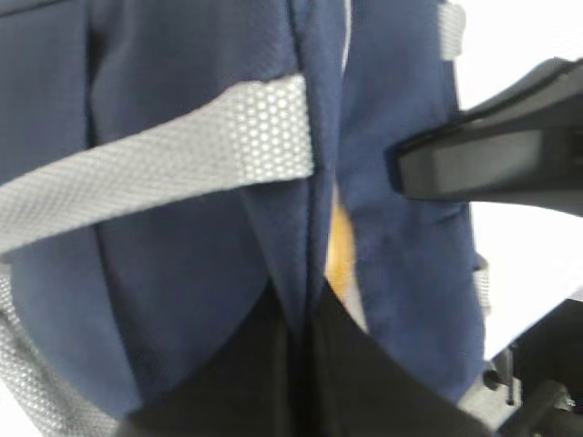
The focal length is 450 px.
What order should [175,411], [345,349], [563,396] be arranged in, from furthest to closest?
[563,396] → [345,349] → [175,411]

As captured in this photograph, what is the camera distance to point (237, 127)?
93 mm

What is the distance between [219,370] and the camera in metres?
0.072

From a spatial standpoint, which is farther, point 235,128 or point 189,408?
point 235,128

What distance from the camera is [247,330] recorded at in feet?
0.285

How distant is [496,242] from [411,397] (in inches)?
18.93

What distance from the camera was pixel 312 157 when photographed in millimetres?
96

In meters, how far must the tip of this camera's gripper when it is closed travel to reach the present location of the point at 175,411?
0.065

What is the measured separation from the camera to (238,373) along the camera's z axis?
0.071 meters

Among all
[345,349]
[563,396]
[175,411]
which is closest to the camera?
[175,411]

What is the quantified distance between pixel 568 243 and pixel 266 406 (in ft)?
2.062

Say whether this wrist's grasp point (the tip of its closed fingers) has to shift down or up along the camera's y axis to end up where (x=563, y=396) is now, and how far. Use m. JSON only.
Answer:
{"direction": "down", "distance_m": 0.210}

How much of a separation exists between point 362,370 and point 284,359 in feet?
0.046

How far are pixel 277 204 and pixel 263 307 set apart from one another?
22 millimetres

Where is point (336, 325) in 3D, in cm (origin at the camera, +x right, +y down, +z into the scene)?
(0.9, 2.4, 9.0)

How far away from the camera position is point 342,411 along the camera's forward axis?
0.197ft

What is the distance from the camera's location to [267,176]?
9.5 cm

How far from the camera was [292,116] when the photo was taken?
9.3 centimetres

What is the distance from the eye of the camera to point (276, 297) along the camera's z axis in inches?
4.00

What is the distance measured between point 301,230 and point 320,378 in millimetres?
32

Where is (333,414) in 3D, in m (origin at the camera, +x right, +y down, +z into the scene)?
(0.006, 0.028, 0.060)

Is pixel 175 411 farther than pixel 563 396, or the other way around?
pixel 563 396

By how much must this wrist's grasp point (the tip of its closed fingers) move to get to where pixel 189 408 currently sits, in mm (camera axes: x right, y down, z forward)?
(-16, -8, -61)

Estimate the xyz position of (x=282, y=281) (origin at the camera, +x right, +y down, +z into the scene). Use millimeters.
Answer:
(-2, 17, 100)

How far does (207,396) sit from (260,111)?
55 millimetres
